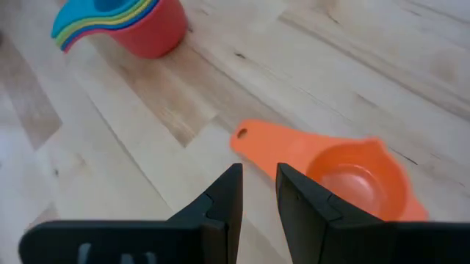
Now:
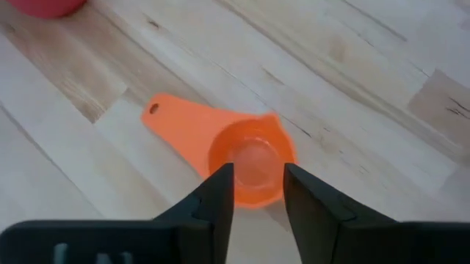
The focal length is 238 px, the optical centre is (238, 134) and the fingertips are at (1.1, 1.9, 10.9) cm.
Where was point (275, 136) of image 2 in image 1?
[378, 164]
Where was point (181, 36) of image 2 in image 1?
[267, 65]
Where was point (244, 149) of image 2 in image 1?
[341, 176]
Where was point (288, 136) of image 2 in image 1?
[397, 163]
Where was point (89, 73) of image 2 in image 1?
[182, 102]
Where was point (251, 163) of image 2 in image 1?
[347, 190]
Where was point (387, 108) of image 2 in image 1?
out of view
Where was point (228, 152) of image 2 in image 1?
[321, 178]
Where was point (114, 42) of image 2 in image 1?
[205, 74]
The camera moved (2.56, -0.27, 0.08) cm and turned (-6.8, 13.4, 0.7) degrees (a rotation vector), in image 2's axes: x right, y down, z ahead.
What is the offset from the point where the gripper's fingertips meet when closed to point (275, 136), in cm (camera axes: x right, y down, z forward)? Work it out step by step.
Match in image 1: (378, 164)
Lens distortion: small
With the camera's turn undone = (378, 164) rotated by (6.8, -13.4, -0.7) degrees = (310, 133)
Shift in x = 310 - 275 = 35 px
Pixels from centre = 310 - 238 = 72 px
Depth = (focal length * move right - pixels from centre * move ahead) / shift = (238 * 2.56 - 72 * 0.08) / 35 = (609.28 - 5.76) / 35 = 603.52 / 35 = 17.2 cm
Right of the camera = (x - centre x) * depth / focal length = (275 - 238) * 17.2 / 238 = 2.7 cm
Down from the camera = (y - centre y) * depth / focal length = (136 - 134) * 17.2 / 238 = 0.1 cm
From the fingertips = (right, down, depth) - fingertips = (2.7, 0.1, 17.2) - (1.1, 1.9, 10.9) = (1.6, -1.8, 6.3) cm
Between the fingers? no
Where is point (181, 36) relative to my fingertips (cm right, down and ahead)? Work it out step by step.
Match in image 1: (267, 65)
Lens distortion: small
With the camera's turn undone = (267, 65) rotated by (6.8, -13.4, -0.7) degrees = (210, 33)
Shift in x = 210 - 181 = 29 px
Pixels from centre = 210 - 238 = -28 px
Depth = (focal length * move right - pixels from centre * move ahead) / shift = (238 * 2.56 - (-28) * 0.08) / 29 = (609.28 - (-2.24)) / 29 = 611.52 / 29 = 21.1 cm
Right of the camera = (x - centre x) * depth / focal length = (181 - 238) * 21.1 / 238 = -5.1 cm
Down from the camera = (y - centre y) * depth / focal length = (36 - 134) * 21.1 / 238 = -8.7 cm
From the fingertips = (right, down, depth) - fingertips = (-5.1, -8.7, 21.1) - (1.1, 1.9, 10.9) = (-6.2, -10.6, 10.2) cm
Between the fingers? no
